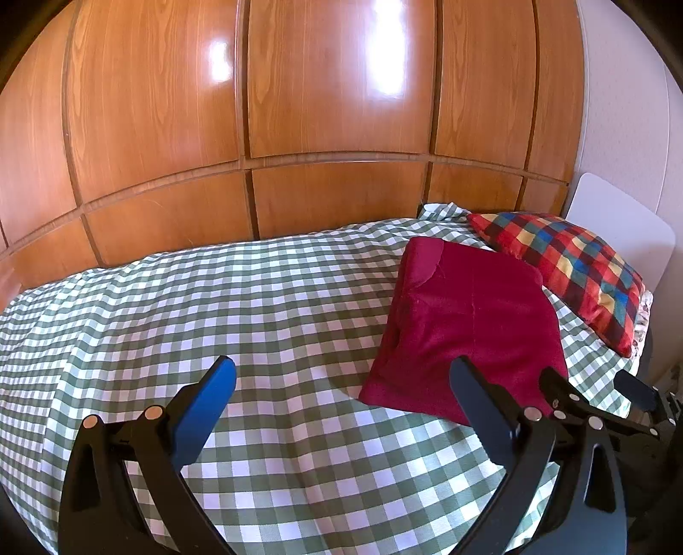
Point <445, 288> is at a depth of 25.7cm.
The depth of point <547, 163> is 61.9cm.
Measured from the camera, point <284, 381> sits behind point <204, 420> by 16.1cm.
The camera is separated from point <421, 331> by 20.1cm.
Of point <532, 137> and point <446, 397>, the camera is closer to point <446, 397>.
